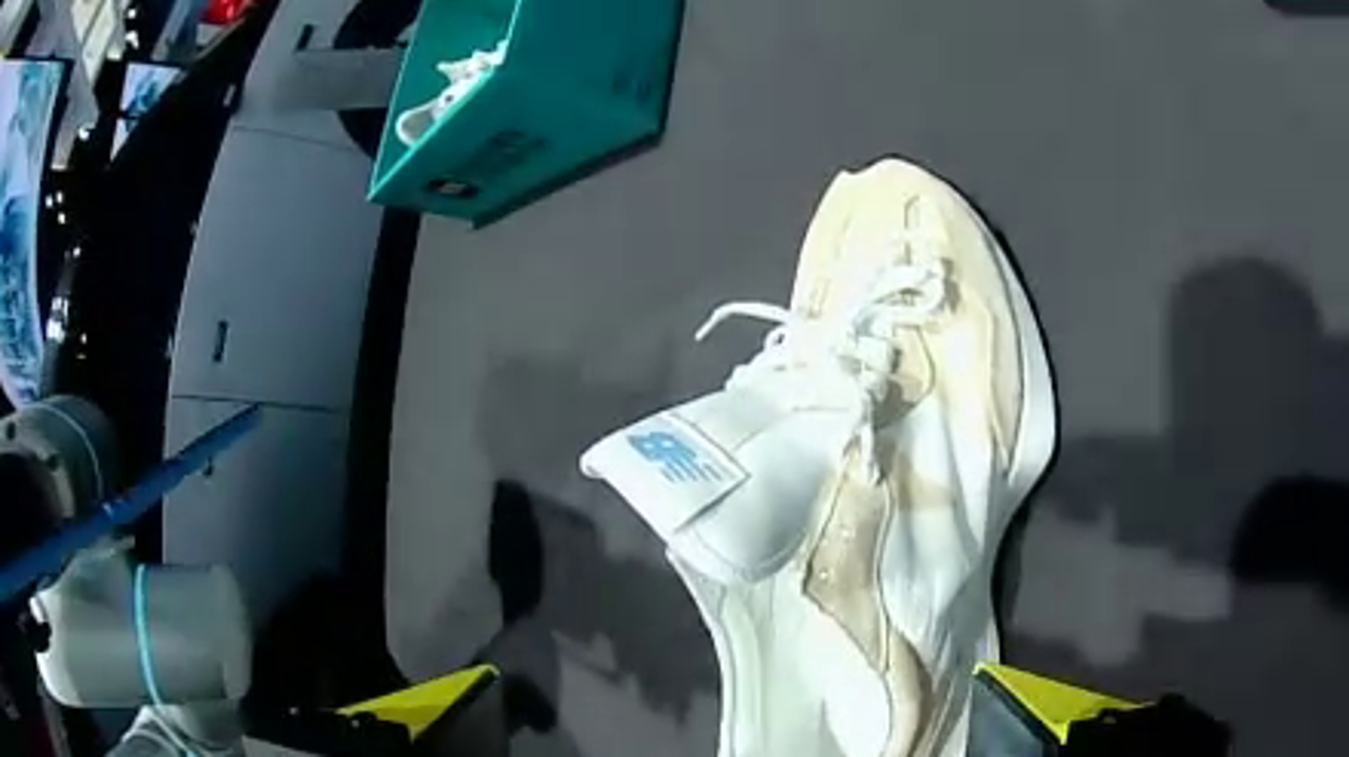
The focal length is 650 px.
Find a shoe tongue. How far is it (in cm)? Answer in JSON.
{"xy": [728, 473], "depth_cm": 18.3}
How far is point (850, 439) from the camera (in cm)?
20.3
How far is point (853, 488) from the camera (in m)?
0.201
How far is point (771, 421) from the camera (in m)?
0.203
